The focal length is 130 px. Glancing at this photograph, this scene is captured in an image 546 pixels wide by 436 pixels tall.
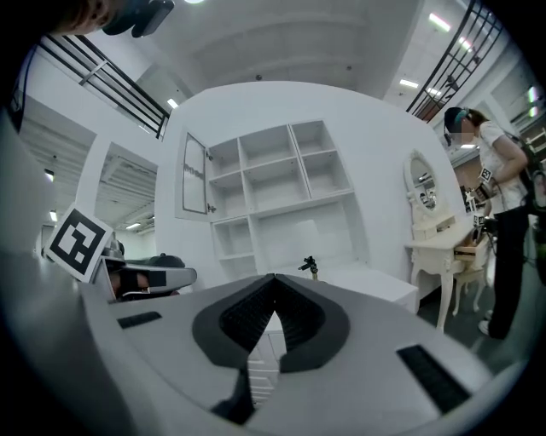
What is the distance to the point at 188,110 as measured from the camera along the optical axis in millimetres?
1512

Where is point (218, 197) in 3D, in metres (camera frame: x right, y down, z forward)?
(-0.466, -0.147, 1.005)

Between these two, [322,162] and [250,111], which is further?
[250,111]

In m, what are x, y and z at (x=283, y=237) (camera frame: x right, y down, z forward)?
(0.064, 0.176, 1.009)

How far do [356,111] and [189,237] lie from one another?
223.4 centimetres

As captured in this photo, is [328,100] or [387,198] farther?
[328,100]

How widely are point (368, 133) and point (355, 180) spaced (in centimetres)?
60.2

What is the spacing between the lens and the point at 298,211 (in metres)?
1.02

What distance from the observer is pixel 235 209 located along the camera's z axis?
107.9cm

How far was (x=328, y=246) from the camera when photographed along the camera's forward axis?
0.95 metres

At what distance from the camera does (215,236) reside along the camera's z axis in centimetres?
82.5

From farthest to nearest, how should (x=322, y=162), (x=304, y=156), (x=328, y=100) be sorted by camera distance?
(x=328, y=100) → (x=322, y=162) → (x=304, y=156)

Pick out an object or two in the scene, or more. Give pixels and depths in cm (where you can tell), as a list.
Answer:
- standing person (504, 188)
- lamp (310, 266): 65.0 cm

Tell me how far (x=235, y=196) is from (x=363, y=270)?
3.640ft

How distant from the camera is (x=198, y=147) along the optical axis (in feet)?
2.67

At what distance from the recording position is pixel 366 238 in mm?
701

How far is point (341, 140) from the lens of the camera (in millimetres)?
1041

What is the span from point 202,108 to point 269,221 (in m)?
1.98
